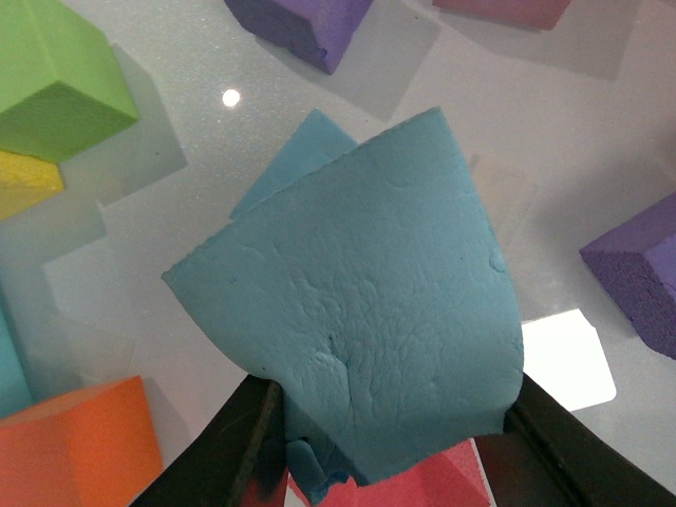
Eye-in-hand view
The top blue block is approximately 0.049 meters in width.
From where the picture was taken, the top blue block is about 0.078 meters away.
